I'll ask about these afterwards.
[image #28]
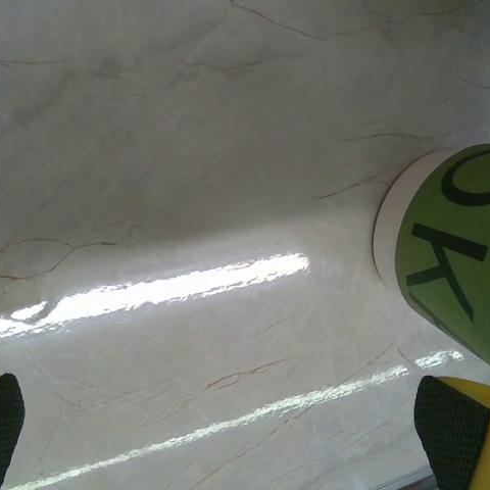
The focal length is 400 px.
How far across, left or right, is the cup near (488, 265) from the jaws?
right 7 cm
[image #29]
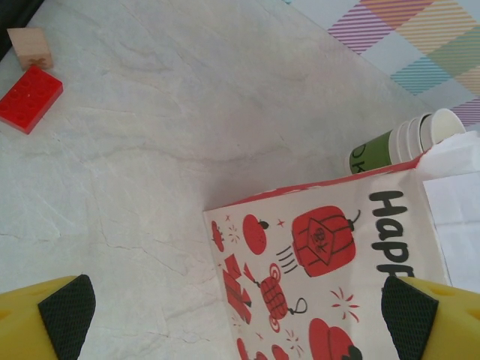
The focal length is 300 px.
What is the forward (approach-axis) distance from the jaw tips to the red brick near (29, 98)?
approx. 23 cm
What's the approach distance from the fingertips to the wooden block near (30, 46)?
approx. 26 cm
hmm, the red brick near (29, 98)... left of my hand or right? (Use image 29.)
left
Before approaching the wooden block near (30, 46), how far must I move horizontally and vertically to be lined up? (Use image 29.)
left 21 cm, up 7 cm
